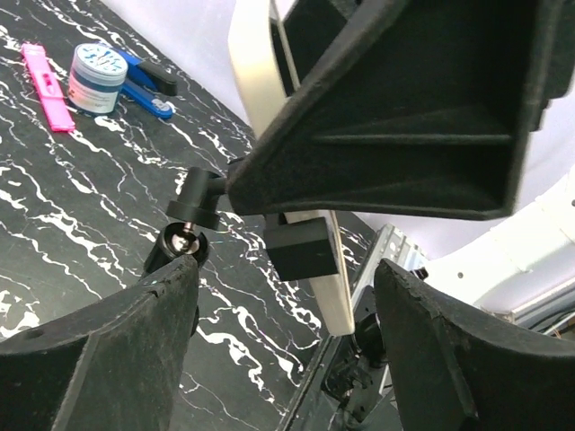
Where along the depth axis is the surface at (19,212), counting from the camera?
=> 39.5cm
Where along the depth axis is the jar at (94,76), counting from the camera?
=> 49.5cm
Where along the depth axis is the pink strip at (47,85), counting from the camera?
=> 50.9cm
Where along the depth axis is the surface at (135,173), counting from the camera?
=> 50.8cm
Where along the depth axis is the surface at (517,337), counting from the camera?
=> 7.3cm
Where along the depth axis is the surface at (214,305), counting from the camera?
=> 44.3cm
